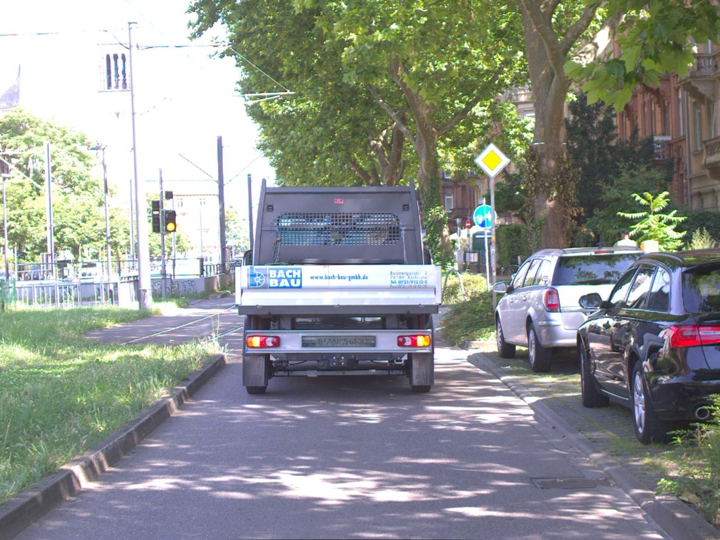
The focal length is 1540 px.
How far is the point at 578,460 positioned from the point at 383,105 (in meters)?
41.0

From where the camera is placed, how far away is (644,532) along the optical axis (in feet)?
28.0

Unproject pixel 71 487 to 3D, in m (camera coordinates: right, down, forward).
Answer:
(-1.78, 1.33, 9.50)

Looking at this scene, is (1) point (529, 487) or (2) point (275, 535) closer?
(2) point (275, 535)

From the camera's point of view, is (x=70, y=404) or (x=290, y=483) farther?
(x=70, y=404)

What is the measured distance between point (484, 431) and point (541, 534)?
5.02m

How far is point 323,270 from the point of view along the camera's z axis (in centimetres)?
1504

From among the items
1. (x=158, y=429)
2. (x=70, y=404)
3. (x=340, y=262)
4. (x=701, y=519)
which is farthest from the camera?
(x=340, y=262)

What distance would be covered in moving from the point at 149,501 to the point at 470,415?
18.5 feet

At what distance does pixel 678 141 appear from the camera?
6759 cm

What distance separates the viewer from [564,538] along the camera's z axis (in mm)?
8327

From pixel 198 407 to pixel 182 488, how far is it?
5.39 meters

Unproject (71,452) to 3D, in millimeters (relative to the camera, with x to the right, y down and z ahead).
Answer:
(-2115, 1332, 11279)

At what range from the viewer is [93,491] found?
9979 mm

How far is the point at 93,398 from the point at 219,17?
30130mm

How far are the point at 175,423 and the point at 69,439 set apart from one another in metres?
1.79

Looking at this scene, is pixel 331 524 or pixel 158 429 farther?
pixel 158 429

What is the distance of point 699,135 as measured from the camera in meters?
64.6

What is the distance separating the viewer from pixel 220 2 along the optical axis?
145 feet

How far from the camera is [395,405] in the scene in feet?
51.7

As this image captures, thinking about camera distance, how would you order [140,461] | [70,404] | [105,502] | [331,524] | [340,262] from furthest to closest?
[340,262] > [70,404] > [140,461] > [105,502] > [331,524]

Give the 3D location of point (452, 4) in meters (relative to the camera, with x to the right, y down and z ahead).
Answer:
(1.63, -4.65, 27.21)

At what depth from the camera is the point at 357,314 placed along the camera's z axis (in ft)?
49.8
